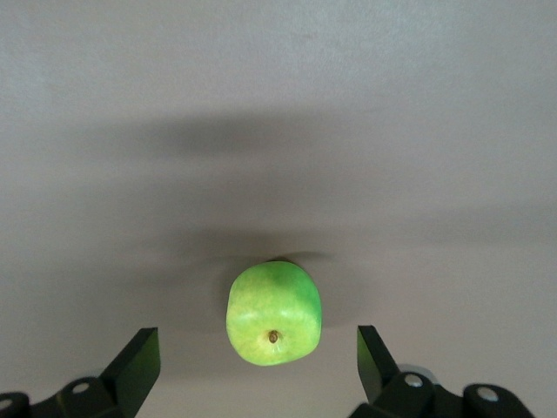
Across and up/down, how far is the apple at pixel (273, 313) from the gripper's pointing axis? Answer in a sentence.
Aligning the claw with the apple at pixel (273, 313) in the end effector's frame takes 0.7 centimetres to the right and 2.4 centimetres down.
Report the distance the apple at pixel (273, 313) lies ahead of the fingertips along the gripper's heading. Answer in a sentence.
Moving straight along its axis, the tool tip reaches the level of the apple at pixel (273, 313) after 7.9 centimetres.
